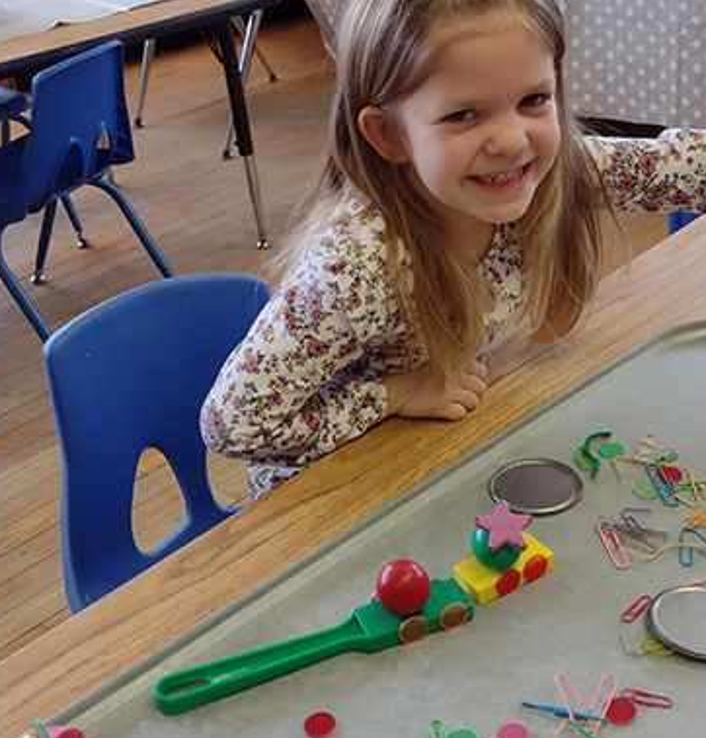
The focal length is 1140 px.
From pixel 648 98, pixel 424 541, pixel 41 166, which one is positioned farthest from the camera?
pixel 648 98

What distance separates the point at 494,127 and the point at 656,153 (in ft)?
0.98

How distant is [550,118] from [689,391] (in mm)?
254

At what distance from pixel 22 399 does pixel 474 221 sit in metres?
1.50

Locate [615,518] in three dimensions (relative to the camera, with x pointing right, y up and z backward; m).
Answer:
(0.19, -0.11, -0.81)

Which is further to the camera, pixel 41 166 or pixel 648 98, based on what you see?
pixel 648 98

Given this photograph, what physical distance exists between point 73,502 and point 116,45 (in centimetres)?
134

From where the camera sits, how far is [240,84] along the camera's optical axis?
267 cm

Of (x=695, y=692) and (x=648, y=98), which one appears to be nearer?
(x=695, y=692)

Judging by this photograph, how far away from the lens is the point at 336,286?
94cm

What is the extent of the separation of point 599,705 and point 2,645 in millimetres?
1236

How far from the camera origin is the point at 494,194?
928mm

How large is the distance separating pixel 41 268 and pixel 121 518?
1.78 m

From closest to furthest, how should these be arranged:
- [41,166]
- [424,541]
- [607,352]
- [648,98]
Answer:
[424,541] → [607,352] → [41,166] → [648,98]

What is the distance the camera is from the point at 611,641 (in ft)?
2.32

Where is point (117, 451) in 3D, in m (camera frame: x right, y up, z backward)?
(-0.23, -0.08, -1.10)

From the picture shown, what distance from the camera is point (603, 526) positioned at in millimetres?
799

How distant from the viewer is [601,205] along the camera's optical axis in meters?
1.11

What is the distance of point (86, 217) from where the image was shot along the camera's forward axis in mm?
3125

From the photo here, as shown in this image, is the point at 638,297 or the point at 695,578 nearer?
the point at 695,578

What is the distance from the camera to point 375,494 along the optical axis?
2.81 ft

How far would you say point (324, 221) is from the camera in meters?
1.01

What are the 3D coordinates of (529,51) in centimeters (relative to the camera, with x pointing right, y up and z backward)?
(14, 25, -91)
